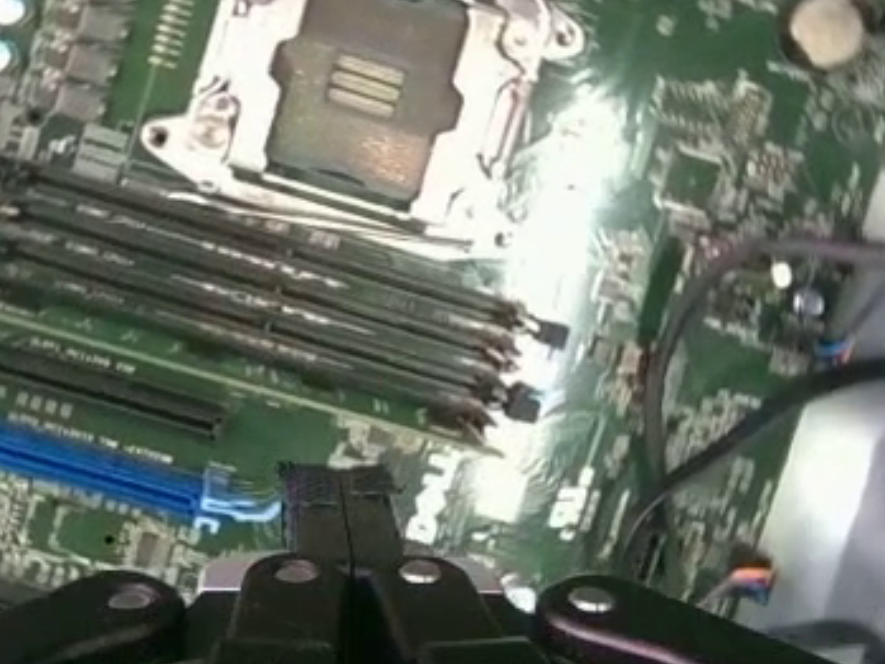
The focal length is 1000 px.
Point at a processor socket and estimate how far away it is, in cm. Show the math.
Position in the image: (366, 64)
Opposite edges: (208, 46), (524, 120)
Size in pixels = √((524 − 208)² + (120 − 46)²) = 325 px
Physical size ≈ 8.4 cm
Distance from the camera = focal length × physical size / size in pixels = 1000 × 8.4 / 325 = 25.8 cm
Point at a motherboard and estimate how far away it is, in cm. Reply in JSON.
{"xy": [259, 79], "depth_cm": 25.2}
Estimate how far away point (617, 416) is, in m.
0.27
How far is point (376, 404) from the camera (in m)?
0.27
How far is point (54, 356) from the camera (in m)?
0.26
